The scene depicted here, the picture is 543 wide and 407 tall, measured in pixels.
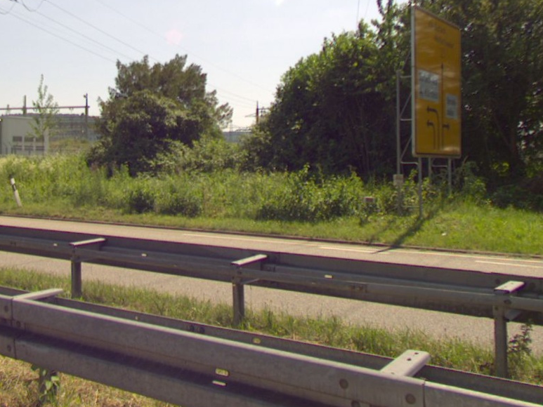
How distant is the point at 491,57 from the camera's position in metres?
22.8

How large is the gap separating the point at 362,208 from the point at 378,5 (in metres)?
9.17

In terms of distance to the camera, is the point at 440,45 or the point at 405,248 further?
the point at 440,45

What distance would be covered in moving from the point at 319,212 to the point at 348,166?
8.94 meters

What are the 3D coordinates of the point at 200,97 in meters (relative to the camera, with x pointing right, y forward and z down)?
(-3.55, 34.73, -5.11)

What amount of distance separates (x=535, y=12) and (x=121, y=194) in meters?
13.6

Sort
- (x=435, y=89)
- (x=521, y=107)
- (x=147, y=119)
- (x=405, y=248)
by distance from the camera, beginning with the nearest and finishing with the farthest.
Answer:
(x=405, y=248), (x=435, y=89), (x=521, y=107), (x=147, y=119)

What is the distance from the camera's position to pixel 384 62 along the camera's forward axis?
2531 centimetres

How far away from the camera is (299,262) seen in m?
12.0

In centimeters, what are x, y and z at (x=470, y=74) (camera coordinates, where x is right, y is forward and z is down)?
(593, 2292, -391)

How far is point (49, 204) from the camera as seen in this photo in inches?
886

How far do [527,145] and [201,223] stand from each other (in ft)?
40.6

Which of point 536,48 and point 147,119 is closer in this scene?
point 536,48

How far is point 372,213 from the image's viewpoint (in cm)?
1818

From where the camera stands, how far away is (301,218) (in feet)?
59.4

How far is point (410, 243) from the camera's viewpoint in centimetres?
1560

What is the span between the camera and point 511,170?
25897 millimetres

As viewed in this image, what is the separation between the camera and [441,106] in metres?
18.4

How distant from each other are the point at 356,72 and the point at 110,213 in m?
10.6

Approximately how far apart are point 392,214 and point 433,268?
667 cm

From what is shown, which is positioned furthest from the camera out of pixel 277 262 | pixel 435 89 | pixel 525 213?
pixel 525 213

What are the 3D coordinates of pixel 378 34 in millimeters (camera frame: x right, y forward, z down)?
(3516, 24467, -5594)

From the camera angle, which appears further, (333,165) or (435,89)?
(333,165)
